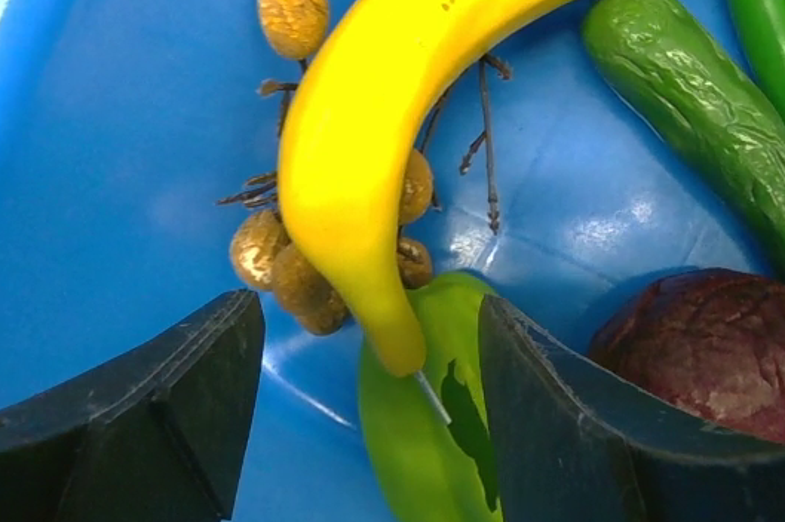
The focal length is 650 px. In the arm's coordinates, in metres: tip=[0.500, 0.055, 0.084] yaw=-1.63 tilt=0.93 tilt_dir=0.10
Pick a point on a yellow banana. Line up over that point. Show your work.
Yellow banana: pixel (463, 5)
Spot straight below the gripper: (375, 303)
Offset right in the image ~ 0.022 m
Offset up in the image ~ 0.069 m
Image right, in the arm's axes = (cos(yaw), sin(yaw)) = (cos(-1.63), sin(-1.63)) = (-0.059, -0.998)
Image up, in the arm's axes = (-sin(yaw), cos(yaw)) = (0.998, -0.059)
Move = offset right * image right + offset up * image up = 0.022 * (-0.059, -0.998) + 0.069 * (0.998, -0.059) = (0.068, -0.026) m
Goal = tip + move = (0.500, 0.055) + (0.068, -0.026) = (0.568, 0.029) m
Length of the move = sqrt(0.068**2 + (-0.026)**2) = 0.073 m
Already lined up (within 0.02 m)? 0.073 >= 0.02, so no
